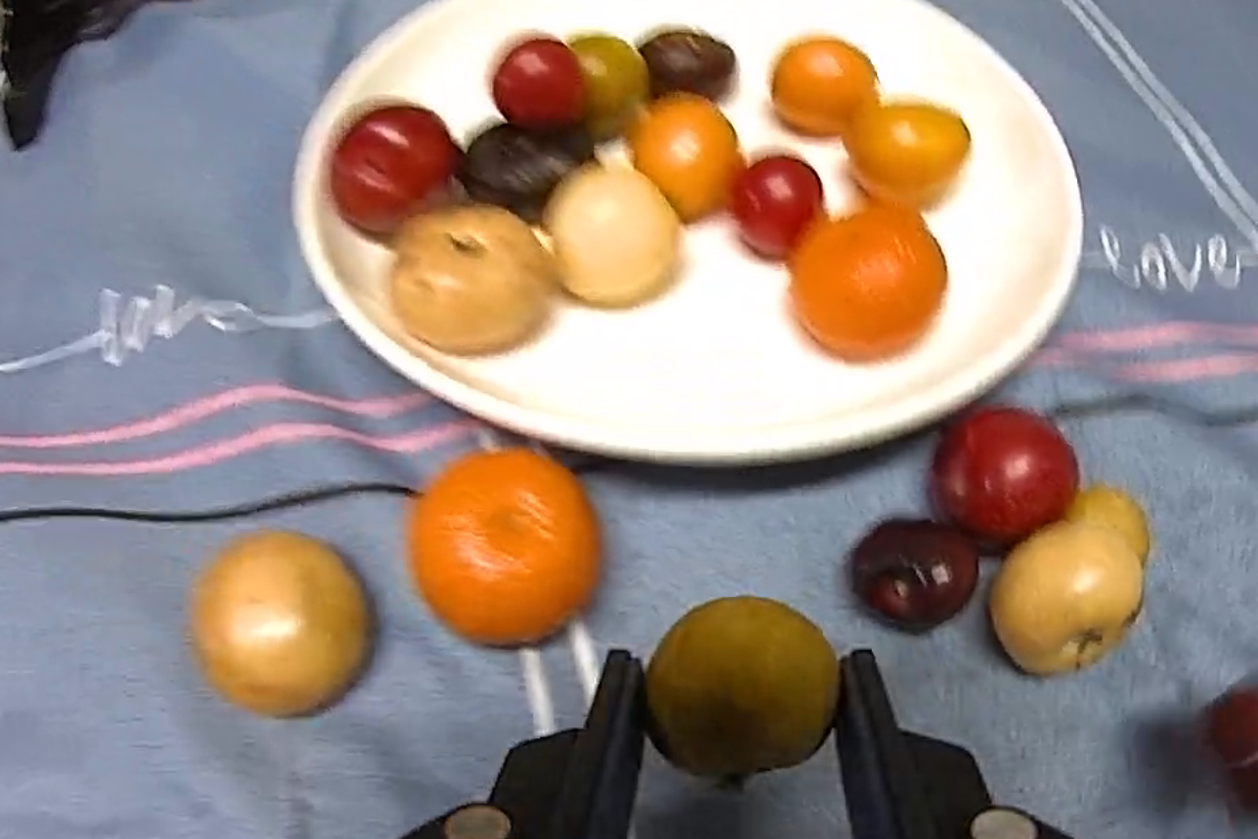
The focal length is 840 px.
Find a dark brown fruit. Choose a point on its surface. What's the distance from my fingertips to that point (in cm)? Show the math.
Where the fingertips would meet: pixel (732, 675), depth ~ 13.1 cm
Dark brown fruit: pixel (913, 569), depth ~ 19.5 cm
Forward = object depth - fingertip depth = 19.5 - 13.1 = 6.4 cm
Right of the fingertips ~ 4.3 cm
Down from the fingertips ~ -0.8 cm
Straight-line distance = sqrt(forward**2 + right**2 + down**2) = sqrt(6.4**2 + 4.3**2 + (-0.8)**2) = 7.8 cm
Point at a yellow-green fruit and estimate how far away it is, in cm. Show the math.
Position in the image: (739, 686)
Edges: (646, 690), (838, 690)
Size in the image = 838 - 646 = 192 px
Physical size ~ 2.7 cm
Depth = focal length * physical size / size in the image = 840 * 2.7 / 192 = 11.8 cm
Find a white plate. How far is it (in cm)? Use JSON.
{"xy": [709, 373], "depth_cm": 23.4}
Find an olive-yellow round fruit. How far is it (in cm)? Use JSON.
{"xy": [278, 605], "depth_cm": 16.9}
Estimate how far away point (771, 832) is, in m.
0.18
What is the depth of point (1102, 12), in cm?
36.5
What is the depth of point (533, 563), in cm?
17.8
